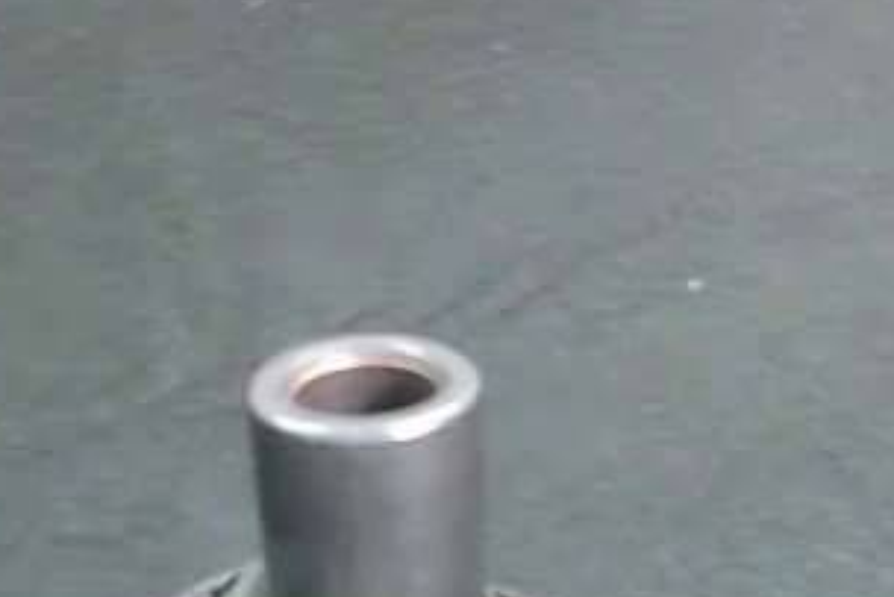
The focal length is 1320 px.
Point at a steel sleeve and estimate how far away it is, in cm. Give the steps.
Location: (366, 539)
Edge pixels: (265, 567), (483, 559)
Size in pixels = sqrt((483 - 265)**2 + (567 - 559)**2) = 218 px
Real size ~ 1.9 cm
Distance from the camera = focal length * real size / size in pixels = 1320 * 1.9 / 218 = 11.5 cm
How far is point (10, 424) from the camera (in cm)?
20.9
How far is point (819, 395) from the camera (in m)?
0.229
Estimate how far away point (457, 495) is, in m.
0.112
